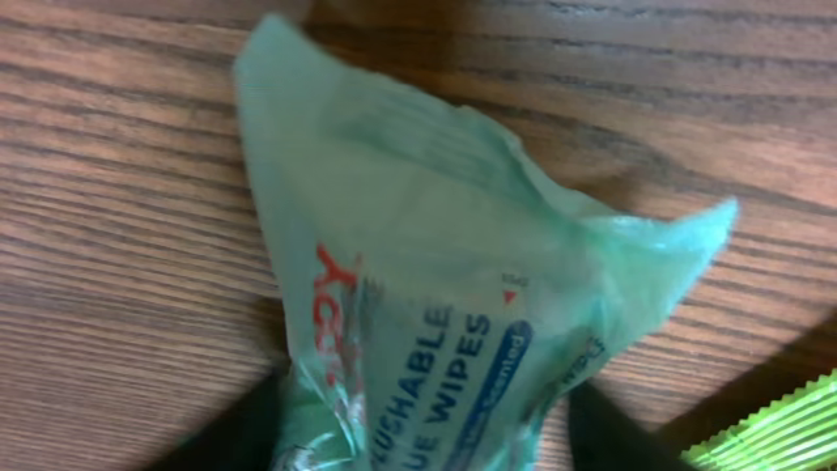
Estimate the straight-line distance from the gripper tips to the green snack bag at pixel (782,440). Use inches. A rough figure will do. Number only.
4
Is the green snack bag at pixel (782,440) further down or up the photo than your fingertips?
down
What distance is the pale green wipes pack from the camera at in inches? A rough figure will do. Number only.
3
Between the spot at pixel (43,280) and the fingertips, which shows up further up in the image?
the spot at pixel (43,280)
